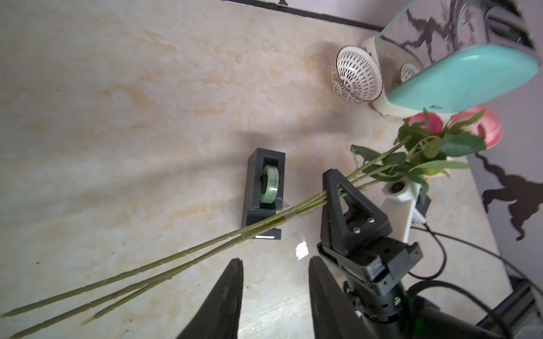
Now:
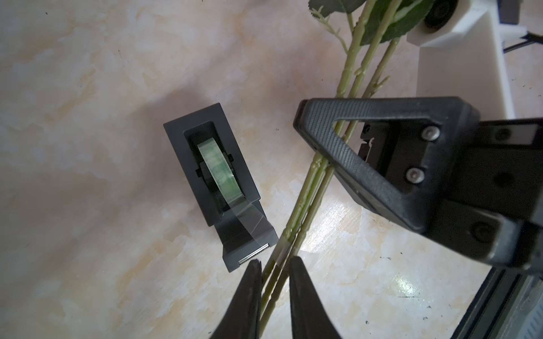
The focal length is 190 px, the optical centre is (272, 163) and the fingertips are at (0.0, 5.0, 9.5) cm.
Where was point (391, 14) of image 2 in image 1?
[378, 170]
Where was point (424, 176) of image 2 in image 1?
[359, 231]
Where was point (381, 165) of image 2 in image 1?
[346, 221]
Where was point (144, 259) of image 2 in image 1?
[193, 210]
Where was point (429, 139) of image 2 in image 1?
[368, 221]
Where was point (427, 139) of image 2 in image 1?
[368, 221]
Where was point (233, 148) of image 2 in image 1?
[281, 177]
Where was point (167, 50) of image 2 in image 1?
[264, 113]
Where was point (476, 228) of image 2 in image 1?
[368, 258]
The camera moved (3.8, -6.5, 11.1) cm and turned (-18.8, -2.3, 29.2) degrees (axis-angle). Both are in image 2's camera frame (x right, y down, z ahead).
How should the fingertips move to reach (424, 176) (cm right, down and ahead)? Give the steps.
Match in image 1: (359, 231)
Lens distortion: small, but non-square pixels can throw off triangulation
Estimated depth ~ 9.2 cm
Right of the camera = (x - centre x) * depth / focal length = (424 - 272) * 9.2 / 190 = 7.4 cm
Down from the camera = (y - centre y) * depth / focal length = (176 - 163) * 9.2 / 190 = 0.6 cm
Offset = (right, down, depth) - fingertips = (7.4, 0.6, 9.2) - (0.0, 5.0, 9.5) = (7.4, -4.4, -0.3) cm
If I closed now, would that point be between the fingertips? no
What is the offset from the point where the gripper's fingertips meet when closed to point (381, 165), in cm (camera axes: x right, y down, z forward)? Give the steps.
Match in image 1: (346, 221)
Lens distortion: small, but non-square pixels can throw off triangulation
Estimated depth ~ 11.4 cm
Right of the camera = (x - centre x) * depth / focal length = (381 - 272) * 11.4 / 190 = 6.5 cm
Down from the camera = (y - centre y) * depth / focal length = (165 - 163) * 11.4 / 190 = 0.1 cm
Offset = (right, down, depth) - fingertips = (6.5, 0.1, 11.4) - (0.0, 5.0, 9.5) = (6.5, -4.9, 1.9) cm
If I closed now, would that point be between the fingertips? no
